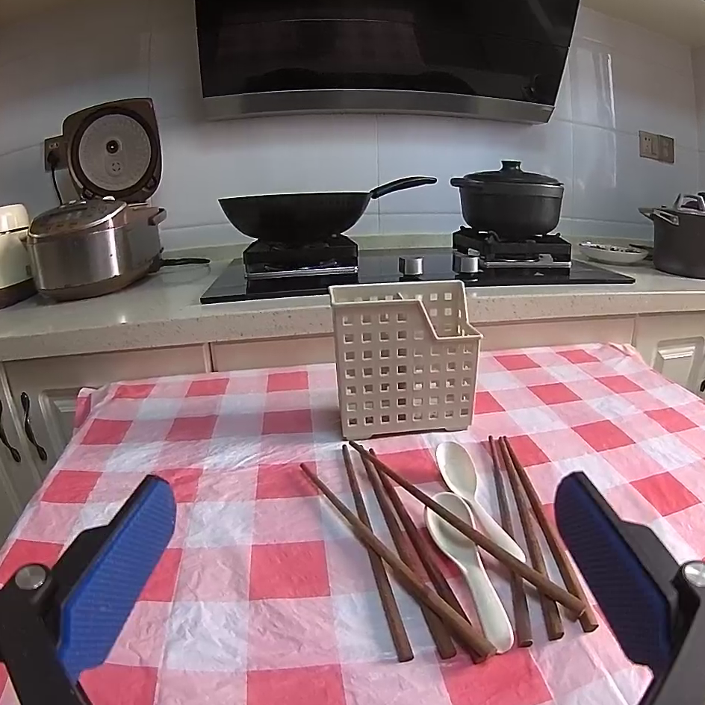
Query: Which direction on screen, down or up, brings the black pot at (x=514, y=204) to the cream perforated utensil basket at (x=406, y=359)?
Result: Down
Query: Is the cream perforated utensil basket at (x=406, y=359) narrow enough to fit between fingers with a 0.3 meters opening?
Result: Yes
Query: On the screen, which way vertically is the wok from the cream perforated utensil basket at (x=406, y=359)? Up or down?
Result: Up
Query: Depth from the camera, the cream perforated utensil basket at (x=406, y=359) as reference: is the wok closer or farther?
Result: Farther
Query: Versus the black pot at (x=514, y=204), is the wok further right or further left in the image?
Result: Left
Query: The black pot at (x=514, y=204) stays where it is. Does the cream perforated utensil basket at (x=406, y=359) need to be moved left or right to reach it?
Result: Right
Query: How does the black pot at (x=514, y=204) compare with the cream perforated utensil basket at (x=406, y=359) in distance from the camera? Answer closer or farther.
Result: Farther
